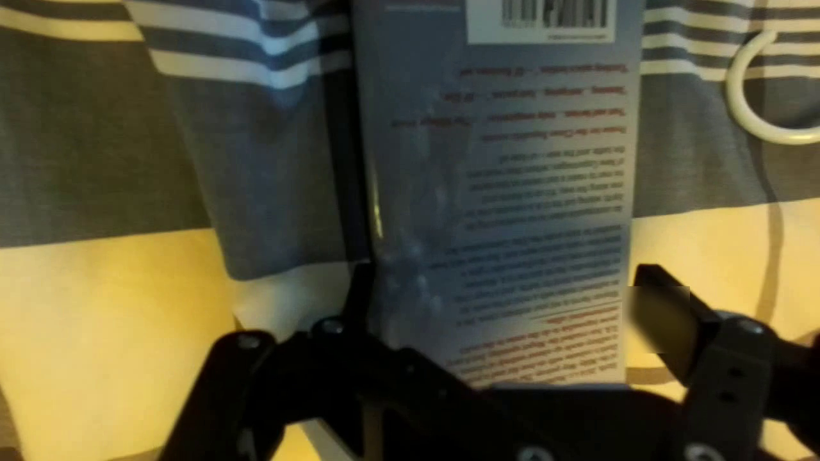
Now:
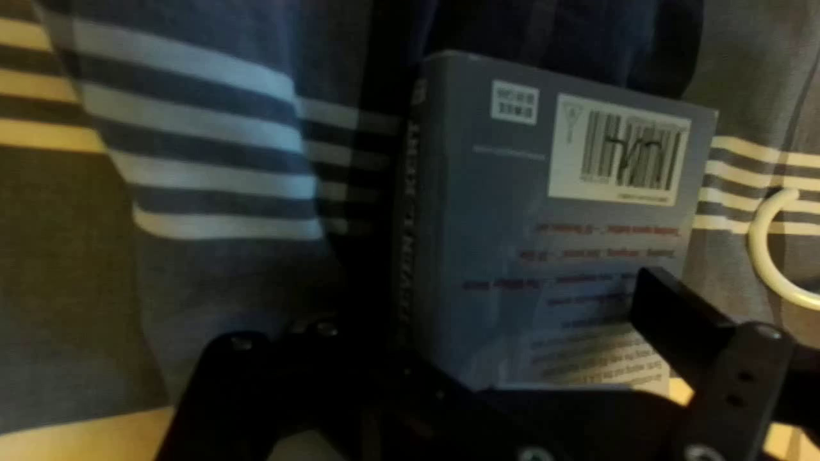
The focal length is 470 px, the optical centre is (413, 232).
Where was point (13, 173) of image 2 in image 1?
[82, 58]
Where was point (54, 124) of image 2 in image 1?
[102, 21]
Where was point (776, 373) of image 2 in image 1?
on the gripper
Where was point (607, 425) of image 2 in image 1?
on the gripper
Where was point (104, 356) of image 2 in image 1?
[163, 191]
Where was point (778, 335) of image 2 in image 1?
on the gripper
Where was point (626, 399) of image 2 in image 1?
on the gripper
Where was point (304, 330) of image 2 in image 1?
on the gripper
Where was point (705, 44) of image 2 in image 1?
out of view
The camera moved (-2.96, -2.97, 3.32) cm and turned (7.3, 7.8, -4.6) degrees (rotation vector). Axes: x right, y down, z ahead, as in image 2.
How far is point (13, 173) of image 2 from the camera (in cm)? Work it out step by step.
In image 1: (82, 58)
Lens distortion: small
Without the rotation = (82, 58) rotated by (-7.3, -7.8, 4.6) degrees = (8, 78)
Shift in y = 78 - 173 = -95 px
Pixels from centre = 78 - 232 = -154 px
Depth = (focal length × move down - pixels from centre × move ahead) / shift = (470 × (-2.97) - (-154) × 3.32) / (-95) = (-1395.9 - (-511.28)) / (-95) = -884.62 / (-95) = 9.3 cm
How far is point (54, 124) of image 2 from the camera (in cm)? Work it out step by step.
In image 1: (102, 21)
Lens distortion: small
Without the rotation = (102, 21) rotated by (-7.3, -7.8, 4.6) degrees = (38, 45)
Shift in y = 45 - 124 = -79 px
Pixels from centre = 45 - 232 = -187 px
Depth = (focal length × move down - pixels from centre × move ahead) / shift = (470 × (-2.97) - (-187) × 3.32) / (-79) = (-1395.9 - (-620.84)) / (-79) = -775.06 / (-79) = 9.8 cm
